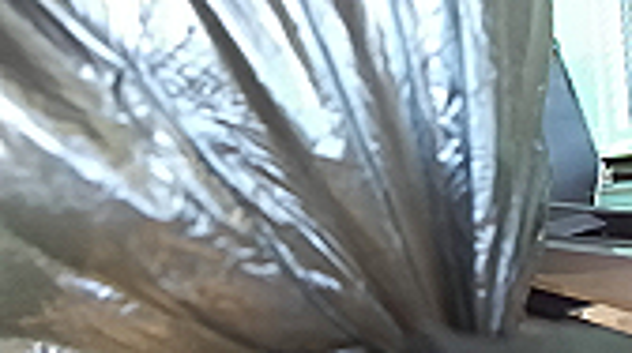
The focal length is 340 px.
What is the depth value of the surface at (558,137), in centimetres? ~57cm
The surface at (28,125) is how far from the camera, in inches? ~4in
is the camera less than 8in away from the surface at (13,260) yes
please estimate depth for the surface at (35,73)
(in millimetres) ~94mm
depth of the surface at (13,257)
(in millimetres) ~107mm
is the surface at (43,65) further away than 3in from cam yes
